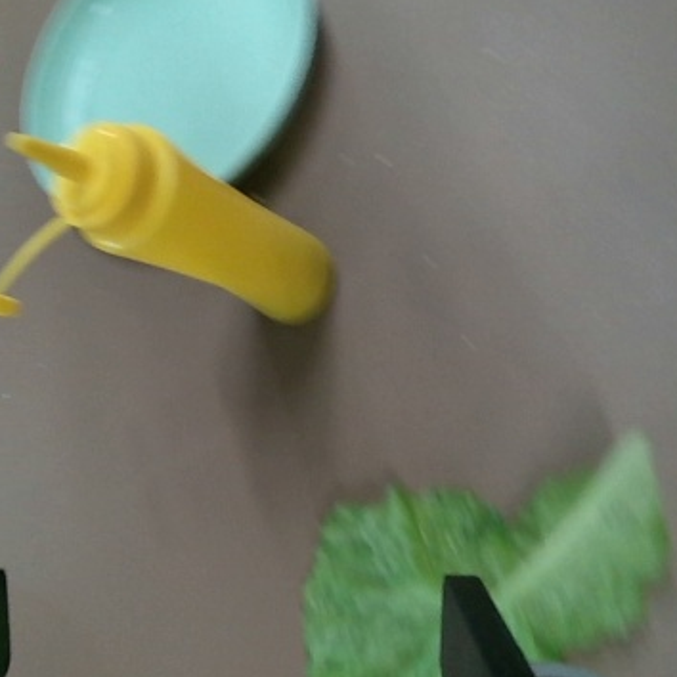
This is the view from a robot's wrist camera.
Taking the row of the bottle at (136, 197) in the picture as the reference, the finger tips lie below it.
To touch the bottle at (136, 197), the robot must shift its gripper 4 cm left, 9 cm up and 10 cm forward.
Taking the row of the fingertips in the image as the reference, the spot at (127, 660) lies below it.
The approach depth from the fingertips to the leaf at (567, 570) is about 10 cm.
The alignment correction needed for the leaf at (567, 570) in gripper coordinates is 11 cm right and 4 cm down.
